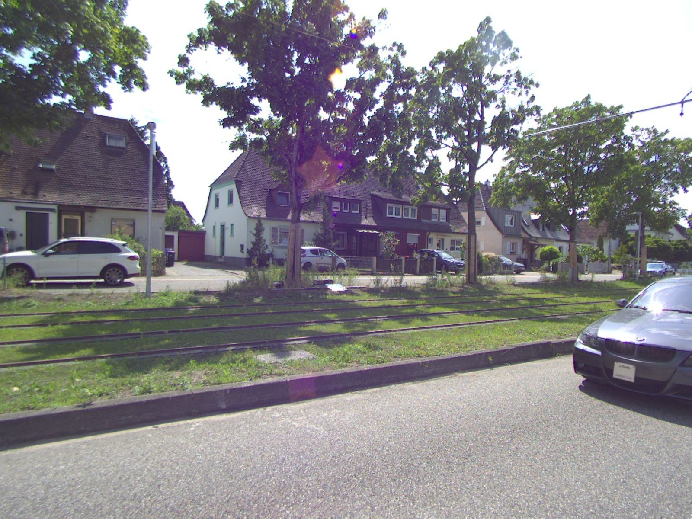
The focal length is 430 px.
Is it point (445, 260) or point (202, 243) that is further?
point (202, 243)

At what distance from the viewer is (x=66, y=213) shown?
76.2 ft

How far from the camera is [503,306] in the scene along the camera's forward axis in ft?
42.8

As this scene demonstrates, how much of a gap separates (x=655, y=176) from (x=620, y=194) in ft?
7.73

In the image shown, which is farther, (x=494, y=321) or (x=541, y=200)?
(x=541, y=200)

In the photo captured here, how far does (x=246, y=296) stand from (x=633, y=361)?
398 inches

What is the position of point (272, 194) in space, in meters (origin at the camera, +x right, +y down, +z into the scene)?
(-5.40, -4.55, 31.00)

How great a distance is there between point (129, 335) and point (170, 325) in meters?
1.04

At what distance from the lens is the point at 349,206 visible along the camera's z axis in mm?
35036

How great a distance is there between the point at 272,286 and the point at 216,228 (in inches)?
794

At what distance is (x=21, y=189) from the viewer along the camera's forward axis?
22.1m

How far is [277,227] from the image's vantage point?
30.2 m

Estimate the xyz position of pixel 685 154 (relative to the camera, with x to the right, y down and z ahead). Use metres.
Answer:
(23.96, -7.11, 31.18)

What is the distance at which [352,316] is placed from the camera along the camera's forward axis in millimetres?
9904

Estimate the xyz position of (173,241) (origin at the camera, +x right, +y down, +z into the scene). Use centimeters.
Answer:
(-1429, -138, 3462)

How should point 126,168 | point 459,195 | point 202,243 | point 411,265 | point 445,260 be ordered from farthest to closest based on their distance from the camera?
point 202,243
point 445,260
point 411,265
point 126,168
point 459,195

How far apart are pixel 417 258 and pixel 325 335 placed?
23.0 metres

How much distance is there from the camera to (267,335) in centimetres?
768

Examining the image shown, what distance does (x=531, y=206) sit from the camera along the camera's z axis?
27.7 m

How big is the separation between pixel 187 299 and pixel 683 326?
10.7 meters

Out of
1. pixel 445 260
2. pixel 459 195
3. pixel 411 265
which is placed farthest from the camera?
pixel 445 260

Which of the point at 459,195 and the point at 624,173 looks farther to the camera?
the point at 624,173

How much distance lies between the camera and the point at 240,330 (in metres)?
8.00
